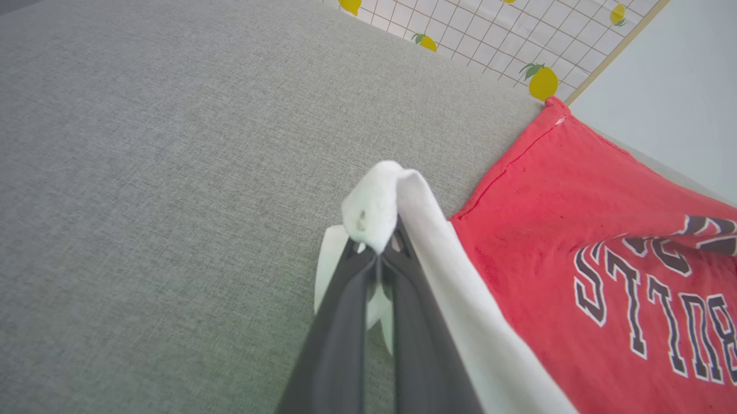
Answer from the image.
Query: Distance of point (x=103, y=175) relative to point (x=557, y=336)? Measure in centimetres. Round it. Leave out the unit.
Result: 25
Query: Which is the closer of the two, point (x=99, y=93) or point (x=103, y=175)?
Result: point (x=103, y=175)
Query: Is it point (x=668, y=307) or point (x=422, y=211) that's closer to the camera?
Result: point (x=422, y=211)
